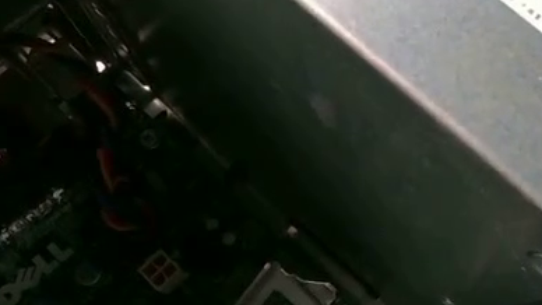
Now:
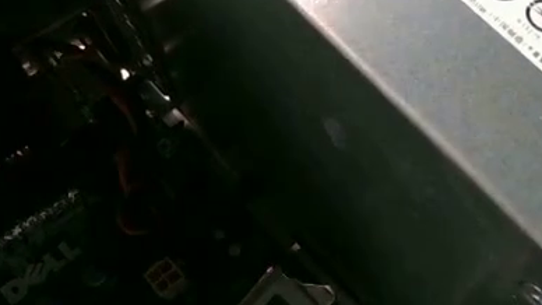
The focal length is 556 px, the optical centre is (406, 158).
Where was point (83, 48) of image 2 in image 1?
[53, 42]
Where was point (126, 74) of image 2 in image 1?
[102, 67]
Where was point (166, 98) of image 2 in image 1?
[146, 88]
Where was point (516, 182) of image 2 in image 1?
[519, 149]
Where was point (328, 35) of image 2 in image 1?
[307, 5]
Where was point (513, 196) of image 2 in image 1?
[517, 164]
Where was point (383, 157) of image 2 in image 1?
[375, 132]
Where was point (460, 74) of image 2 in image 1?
[451, 38]
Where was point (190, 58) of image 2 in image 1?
[165, 43]
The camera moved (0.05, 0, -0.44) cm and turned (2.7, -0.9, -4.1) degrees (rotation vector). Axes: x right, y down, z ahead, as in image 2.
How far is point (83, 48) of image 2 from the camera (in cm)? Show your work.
Same point in image 1: (53, 42)
Lens distortion: too large to triangulate
Estimated depth ≈ 18.6 cm
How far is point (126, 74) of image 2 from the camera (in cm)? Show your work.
Same point in image 1: (102, 67)
Lens distortion: small
Without the rotation = (102, 67) rotated by (-2.7, 0.9, 4.1) degrees = (122, 74)
Parallax in x = 122 - 126 = -4 px, too small to triangulate
Estimated depth ≈ 21.0 cm
